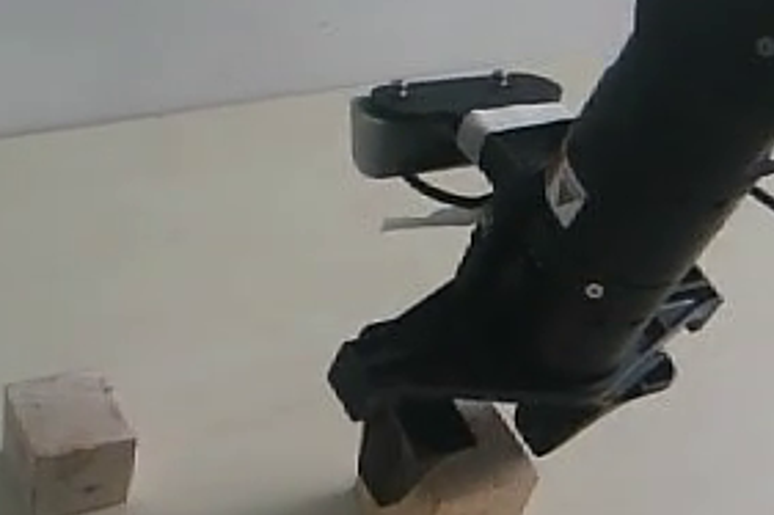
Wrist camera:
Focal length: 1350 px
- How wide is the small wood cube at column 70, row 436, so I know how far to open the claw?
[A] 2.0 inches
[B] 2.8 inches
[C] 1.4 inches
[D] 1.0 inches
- [A] 2.0 inches
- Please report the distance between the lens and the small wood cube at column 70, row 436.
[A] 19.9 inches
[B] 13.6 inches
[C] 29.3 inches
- [A] 19.9 inches
